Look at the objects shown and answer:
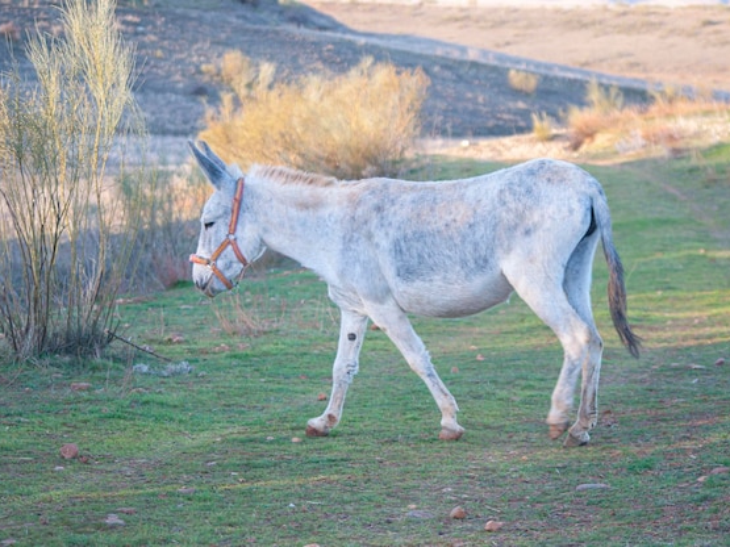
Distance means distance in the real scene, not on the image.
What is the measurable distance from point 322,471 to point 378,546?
2702 mm

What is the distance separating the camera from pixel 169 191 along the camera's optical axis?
32820mm

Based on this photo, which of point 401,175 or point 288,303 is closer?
point 288,303

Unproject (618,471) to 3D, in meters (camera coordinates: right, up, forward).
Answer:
(1.51, -1.18, 11.50)

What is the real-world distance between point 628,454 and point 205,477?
266cm

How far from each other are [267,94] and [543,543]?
1322 inches

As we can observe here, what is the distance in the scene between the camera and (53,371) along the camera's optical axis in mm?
17382

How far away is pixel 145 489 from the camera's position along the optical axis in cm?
1128

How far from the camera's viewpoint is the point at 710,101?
70720 millimetres

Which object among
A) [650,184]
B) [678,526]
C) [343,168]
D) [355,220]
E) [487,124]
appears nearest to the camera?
[678,526]

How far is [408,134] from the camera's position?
40.6 meters

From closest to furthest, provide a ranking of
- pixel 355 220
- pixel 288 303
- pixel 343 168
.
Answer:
pixel 355 220
pixel 288 303
pixel 343 168

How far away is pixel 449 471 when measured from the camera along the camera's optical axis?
470 inches

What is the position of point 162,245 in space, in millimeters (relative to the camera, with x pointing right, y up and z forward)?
(-3445, 481, 32915)

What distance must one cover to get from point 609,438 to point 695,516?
356 cm

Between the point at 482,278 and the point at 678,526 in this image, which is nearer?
the point at 678,526

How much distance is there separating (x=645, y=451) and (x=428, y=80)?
3423cm

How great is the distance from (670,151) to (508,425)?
39.0 meters

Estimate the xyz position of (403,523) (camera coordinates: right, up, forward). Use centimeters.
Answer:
(20, -130, 1005)

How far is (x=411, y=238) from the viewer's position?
1330 cm

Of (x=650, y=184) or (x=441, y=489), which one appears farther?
(x=650, y=184)

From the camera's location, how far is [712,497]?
32.9 feet

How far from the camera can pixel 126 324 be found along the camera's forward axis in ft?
76.8
